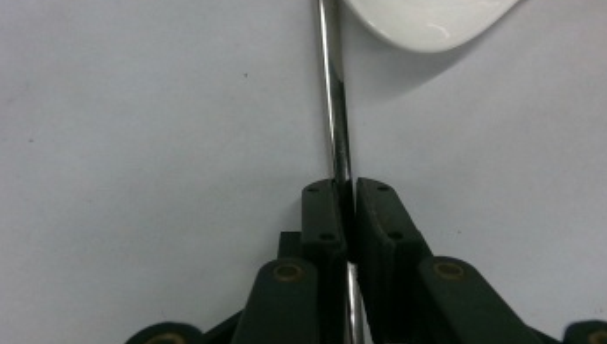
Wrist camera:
please estimate depth for the white spoon at (434, 9)
A: 185 millimetres B: 355 millimetres C: 50 millimetres D: 97 millimetres
D
In this picture, how far from the camera is the point at (125, 281)?
A: 106 millimetres B: 235 millimetres C: 351 millimetres D: 158 millimetres
A
How far away from the viewer does the point at (323, 104) sit?
A: 227 millimetres B: 109 millimetres C: 476 millimetres D: 996 millimetres
B
